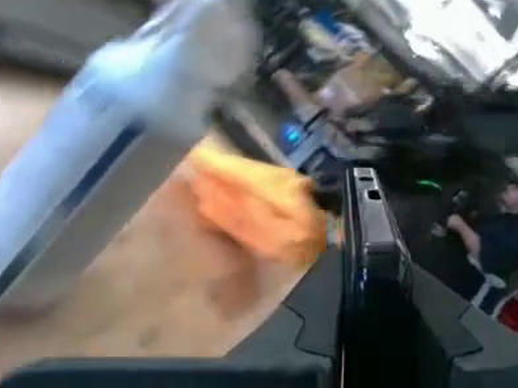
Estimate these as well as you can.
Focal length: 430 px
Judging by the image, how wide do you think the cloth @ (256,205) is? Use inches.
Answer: About 3.9 in across.
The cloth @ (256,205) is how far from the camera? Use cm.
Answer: 47.5 cm or so.
